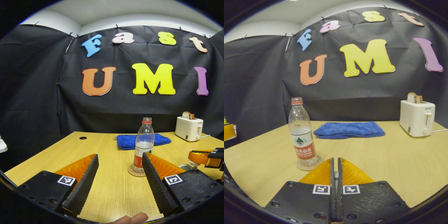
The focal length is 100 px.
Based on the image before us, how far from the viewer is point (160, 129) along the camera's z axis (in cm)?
68.9

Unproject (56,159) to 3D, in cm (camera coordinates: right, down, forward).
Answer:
(-24.8, 22.9, 32.9)

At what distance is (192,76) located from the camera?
54.5 centimetres

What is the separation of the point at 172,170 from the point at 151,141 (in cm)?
18.5

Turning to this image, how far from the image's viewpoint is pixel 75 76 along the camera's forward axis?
78.4 centimetres

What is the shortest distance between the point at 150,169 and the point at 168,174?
2.5 centimetres

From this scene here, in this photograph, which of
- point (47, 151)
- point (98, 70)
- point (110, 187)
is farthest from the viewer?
point (98, 70)

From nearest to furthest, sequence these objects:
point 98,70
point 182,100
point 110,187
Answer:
point 110,187, point 182,100, point 98,70

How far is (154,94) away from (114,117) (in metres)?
0.353

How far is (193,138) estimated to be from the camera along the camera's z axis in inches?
16.93

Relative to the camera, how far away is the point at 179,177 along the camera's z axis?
0.054 m

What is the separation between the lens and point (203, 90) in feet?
1.701

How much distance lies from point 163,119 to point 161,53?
25.56 inches

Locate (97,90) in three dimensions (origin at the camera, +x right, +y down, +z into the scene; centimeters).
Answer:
(-11.4, -19.0, 75.6)

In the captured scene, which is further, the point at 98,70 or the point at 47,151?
the point at 98,70

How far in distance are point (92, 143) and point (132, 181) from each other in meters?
0.366

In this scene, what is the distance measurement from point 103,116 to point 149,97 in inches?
14.88

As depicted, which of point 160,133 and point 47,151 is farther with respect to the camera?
point 160,133

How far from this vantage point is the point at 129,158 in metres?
0.372

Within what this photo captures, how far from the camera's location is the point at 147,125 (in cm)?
26.1

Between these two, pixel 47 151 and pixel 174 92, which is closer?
pixel 47 151

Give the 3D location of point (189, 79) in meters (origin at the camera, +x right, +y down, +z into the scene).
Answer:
(0.613, -0.307, 0.568)

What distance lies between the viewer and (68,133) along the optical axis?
2.697 feet
